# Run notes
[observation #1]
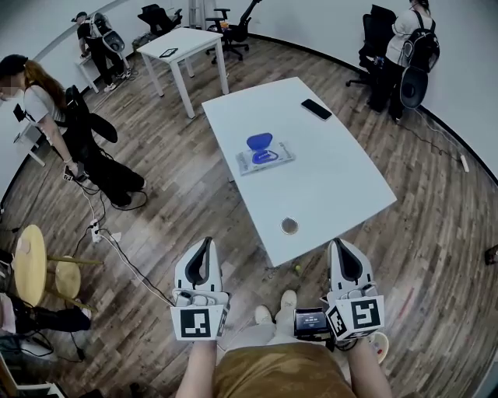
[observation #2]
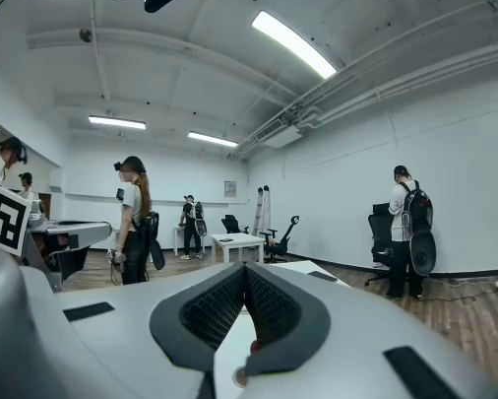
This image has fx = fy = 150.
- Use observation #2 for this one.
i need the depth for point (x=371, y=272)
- 2.08m
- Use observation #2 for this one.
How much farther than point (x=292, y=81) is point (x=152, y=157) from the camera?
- 1.39m
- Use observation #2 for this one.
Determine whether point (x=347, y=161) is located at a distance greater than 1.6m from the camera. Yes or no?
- yes
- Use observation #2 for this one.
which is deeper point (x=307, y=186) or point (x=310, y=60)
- point (x=307, y=186)
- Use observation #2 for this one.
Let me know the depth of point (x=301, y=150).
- 3.52m
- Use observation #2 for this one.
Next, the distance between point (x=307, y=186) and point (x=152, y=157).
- 4.32m
